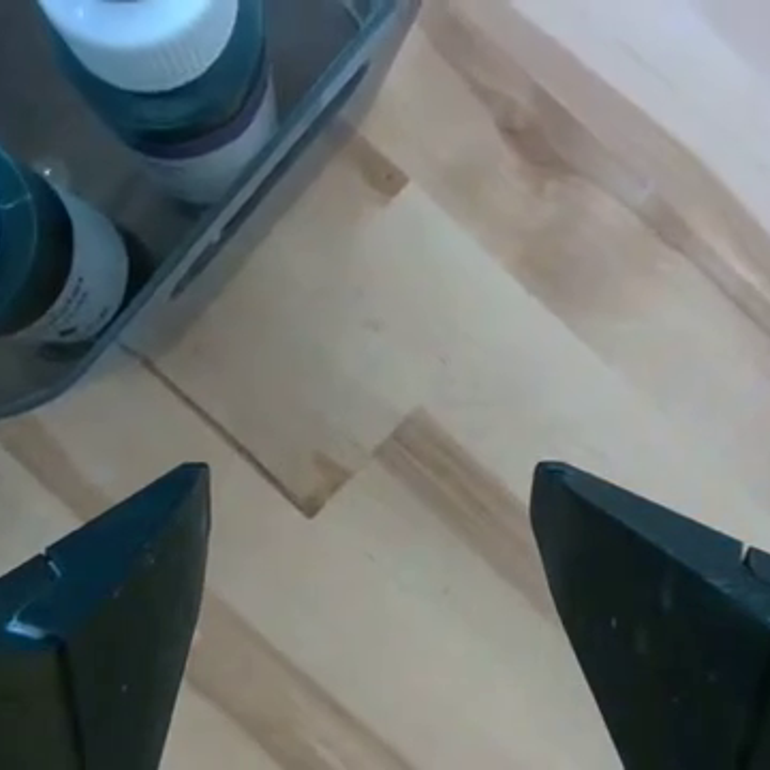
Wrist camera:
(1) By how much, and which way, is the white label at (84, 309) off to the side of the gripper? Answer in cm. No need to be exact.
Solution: Around 6 centimeters left.
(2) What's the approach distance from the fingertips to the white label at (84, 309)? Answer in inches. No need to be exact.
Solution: 2 inches or so.
